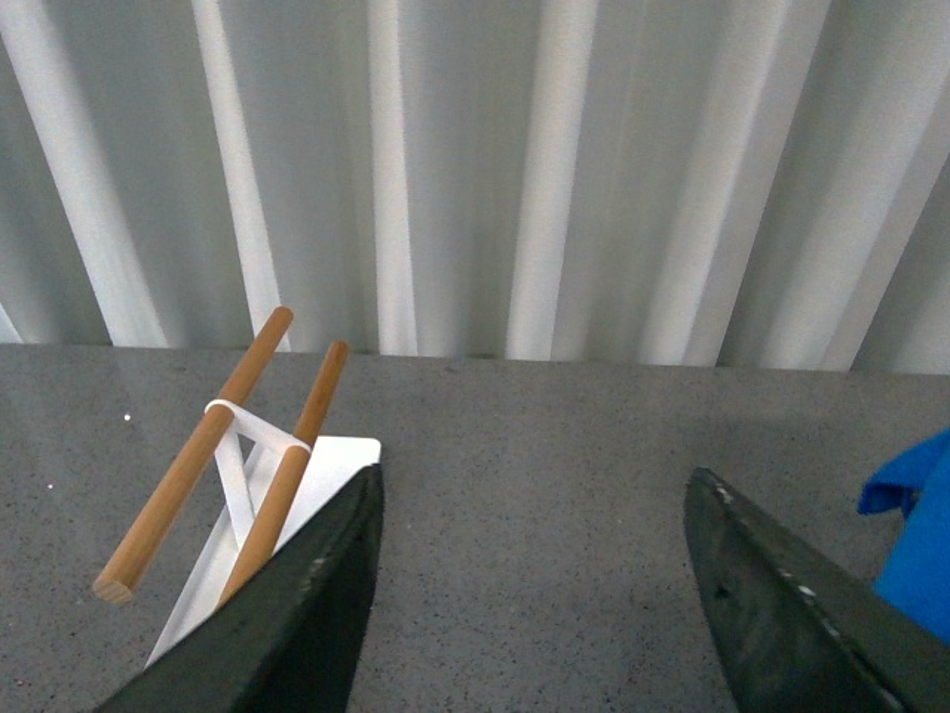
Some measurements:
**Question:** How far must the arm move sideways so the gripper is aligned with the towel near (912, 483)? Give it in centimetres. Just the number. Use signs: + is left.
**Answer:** -26.3

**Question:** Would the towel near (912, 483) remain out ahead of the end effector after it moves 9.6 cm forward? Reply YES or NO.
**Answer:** YES.

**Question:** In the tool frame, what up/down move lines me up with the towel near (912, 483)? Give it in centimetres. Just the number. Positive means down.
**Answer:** 17.6

